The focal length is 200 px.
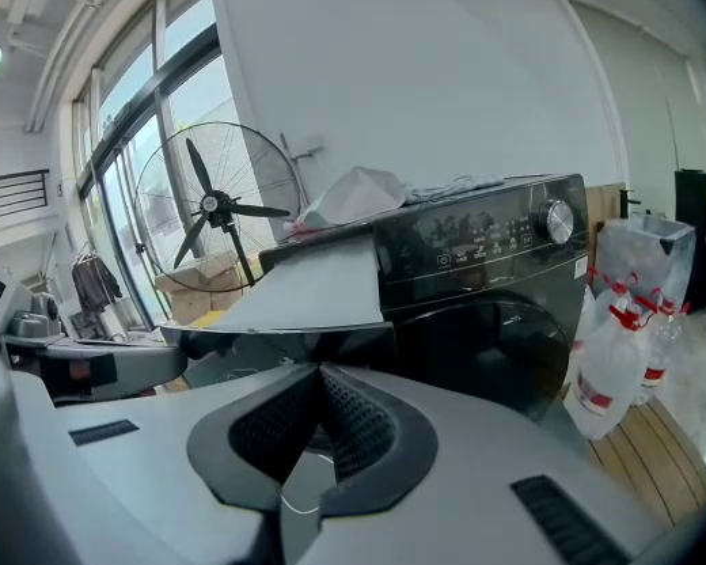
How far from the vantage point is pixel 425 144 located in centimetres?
81.1

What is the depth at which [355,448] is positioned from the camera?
0.082 meters

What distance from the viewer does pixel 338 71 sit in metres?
0.688

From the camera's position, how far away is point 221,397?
0.065 m

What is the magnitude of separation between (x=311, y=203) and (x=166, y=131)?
1.568 metres

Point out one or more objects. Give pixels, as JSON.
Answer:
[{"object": "drawer", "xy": [310, 277]}]

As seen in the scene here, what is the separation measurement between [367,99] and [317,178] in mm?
455

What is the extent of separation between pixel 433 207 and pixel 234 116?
163.3 cm

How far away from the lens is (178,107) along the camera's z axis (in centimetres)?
98.2

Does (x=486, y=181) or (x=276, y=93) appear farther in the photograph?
(x=276, y=93)

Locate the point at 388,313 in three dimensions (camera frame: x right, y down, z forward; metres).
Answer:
(0.052, 0.044, 0.296)

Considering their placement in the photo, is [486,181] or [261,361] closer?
[261,361]

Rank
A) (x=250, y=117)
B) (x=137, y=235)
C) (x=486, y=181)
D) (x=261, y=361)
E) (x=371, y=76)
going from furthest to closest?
1. (x=137, y=235)
2. (x=250, y=117)
3. (x=371, y=76)
4. (x=486, y=181)
5. (x=261, y=361)

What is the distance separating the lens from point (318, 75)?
0.698 metres

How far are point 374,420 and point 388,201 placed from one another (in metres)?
0.344

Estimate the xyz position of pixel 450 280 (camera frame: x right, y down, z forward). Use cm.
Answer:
(13.6, -0.1, 27.9)

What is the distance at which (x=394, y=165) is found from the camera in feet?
2.823

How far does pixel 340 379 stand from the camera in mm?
92
